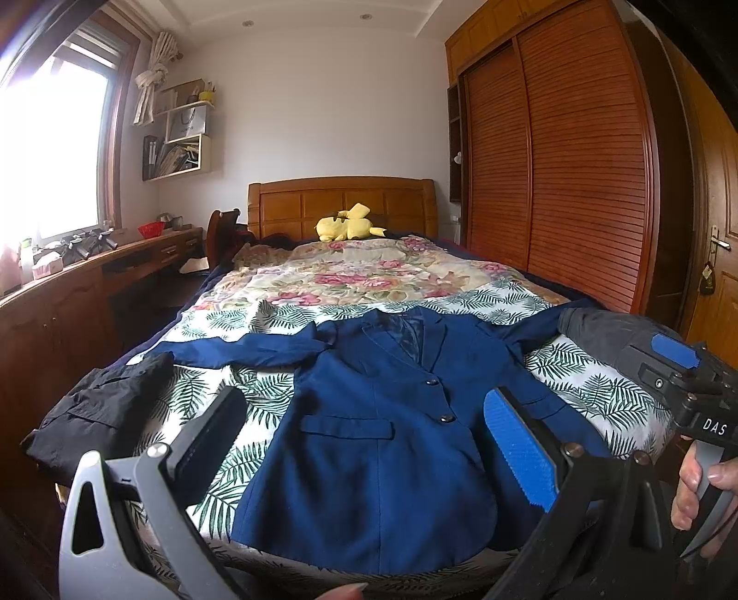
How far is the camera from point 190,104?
140.8 centimetres

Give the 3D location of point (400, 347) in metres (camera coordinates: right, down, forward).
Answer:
(0.080, 0.093, 0.648)

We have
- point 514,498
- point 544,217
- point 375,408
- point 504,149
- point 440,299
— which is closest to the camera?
point 514,498

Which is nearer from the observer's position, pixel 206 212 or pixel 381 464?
pixel 381 464

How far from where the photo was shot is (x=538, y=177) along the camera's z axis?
106.8 centimetres

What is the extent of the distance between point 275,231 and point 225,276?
81.0cm

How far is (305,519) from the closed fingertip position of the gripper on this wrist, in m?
0.228

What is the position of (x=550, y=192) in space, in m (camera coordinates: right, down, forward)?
(0.836, -0.519, 1.004)

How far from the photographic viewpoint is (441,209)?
2.244 m

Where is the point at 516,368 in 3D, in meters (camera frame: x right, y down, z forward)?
(0.306, 0.124, 0.509)

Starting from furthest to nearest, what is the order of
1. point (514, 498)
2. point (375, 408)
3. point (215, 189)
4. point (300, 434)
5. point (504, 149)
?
1. point (215, 189)
2. point (504, 149)
3. point (375, 408)
4. point (300, 434)
5. point (514, 498)

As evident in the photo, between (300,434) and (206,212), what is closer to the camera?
(300,434)

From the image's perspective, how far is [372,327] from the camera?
0.737 metres

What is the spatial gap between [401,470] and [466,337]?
1.442 feet

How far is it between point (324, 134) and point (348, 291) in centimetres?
155.6

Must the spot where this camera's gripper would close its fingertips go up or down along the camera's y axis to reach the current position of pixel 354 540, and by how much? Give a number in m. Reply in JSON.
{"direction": "down", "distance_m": 0.208}

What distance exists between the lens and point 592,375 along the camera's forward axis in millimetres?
449

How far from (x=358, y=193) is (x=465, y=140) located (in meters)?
0.898

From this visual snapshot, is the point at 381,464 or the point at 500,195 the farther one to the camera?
the point at 500,195

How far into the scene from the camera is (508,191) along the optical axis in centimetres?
133.4

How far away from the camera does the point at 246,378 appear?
1.688 feet

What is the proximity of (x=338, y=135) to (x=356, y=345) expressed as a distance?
1.922m

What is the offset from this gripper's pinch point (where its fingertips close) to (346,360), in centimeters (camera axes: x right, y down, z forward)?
(-4.0, 7.7, 45.5)

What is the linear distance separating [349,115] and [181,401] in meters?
2.250

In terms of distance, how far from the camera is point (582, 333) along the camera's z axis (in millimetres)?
516

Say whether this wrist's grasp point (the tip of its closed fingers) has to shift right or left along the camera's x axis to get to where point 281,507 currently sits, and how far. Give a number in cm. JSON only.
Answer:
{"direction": "left", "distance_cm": 9.2}

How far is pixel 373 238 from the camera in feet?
6.153
